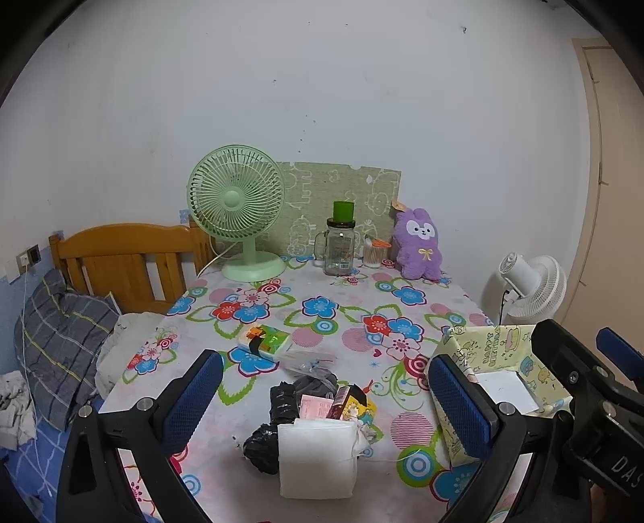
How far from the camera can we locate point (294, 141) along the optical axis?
61.5cm

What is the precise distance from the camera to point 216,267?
0.658 meters

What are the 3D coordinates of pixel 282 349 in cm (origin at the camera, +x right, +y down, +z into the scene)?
(-6.3, 10.2, 36.1)

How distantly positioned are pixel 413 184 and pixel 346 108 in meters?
0.303

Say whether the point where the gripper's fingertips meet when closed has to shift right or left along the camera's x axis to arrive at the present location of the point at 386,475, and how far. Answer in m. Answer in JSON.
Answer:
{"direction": "right", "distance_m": 0.067}

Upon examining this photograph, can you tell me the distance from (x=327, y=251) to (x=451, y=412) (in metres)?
0.557

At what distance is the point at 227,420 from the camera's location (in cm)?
25.6

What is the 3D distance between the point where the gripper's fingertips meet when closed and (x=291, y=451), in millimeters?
131

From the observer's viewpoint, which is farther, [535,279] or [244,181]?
[535,279]

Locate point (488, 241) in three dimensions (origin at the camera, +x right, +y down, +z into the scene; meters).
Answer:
(0.608, -0.148, 0.767)

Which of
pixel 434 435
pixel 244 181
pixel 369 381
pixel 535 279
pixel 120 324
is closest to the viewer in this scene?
pixel 434 435

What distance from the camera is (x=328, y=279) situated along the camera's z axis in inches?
24.71

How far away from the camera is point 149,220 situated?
0.671 meters

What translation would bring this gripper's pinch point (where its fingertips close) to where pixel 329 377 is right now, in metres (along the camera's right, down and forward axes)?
(0.007, 0.084, 0.162)

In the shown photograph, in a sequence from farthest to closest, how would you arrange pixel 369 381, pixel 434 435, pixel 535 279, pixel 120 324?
pixel 535 279, pixel 120 324, pixel 369 381, pixel 434 435

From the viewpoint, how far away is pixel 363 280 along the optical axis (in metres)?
0.625

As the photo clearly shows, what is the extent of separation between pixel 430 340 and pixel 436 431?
19.5 centimetres

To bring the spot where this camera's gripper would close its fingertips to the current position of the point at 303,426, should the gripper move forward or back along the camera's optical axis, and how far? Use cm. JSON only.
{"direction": "forward", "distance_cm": 6.2}

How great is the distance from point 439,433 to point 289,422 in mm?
189

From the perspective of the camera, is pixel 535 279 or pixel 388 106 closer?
pixel 388 106

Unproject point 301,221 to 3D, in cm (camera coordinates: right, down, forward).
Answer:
(-6.8, -17.9, 72.2)

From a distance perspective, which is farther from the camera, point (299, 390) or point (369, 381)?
point (369, 381)

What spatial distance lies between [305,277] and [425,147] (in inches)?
20.91

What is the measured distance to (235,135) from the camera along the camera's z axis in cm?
59.1

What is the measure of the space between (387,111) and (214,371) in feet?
2.478

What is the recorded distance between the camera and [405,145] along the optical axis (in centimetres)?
62.8

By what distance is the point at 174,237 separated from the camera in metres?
0.672
